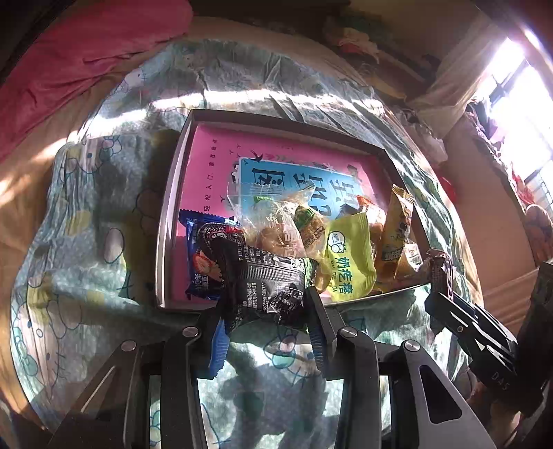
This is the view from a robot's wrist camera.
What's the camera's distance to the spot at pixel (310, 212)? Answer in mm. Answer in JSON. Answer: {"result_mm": 174}
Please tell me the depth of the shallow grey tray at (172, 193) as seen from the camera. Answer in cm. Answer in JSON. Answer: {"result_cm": 17.2}
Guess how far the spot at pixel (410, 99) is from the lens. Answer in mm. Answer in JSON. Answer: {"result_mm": 1150}
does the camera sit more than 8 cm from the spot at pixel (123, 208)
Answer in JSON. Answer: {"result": true}
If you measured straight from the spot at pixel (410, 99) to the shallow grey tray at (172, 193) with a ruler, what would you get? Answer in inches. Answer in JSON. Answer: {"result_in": 72.9}
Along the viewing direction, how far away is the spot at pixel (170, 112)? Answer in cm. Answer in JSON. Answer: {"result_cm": 22.7}
